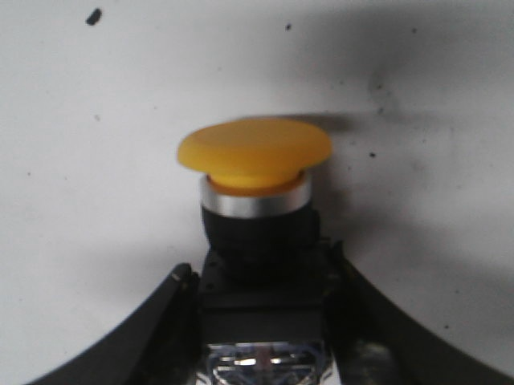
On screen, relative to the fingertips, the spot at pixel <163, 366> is lower.
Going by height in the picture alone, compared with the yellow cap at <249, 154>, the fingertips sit lower.
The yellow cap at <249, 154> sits 0.05 meters from the gripper's fingertips.
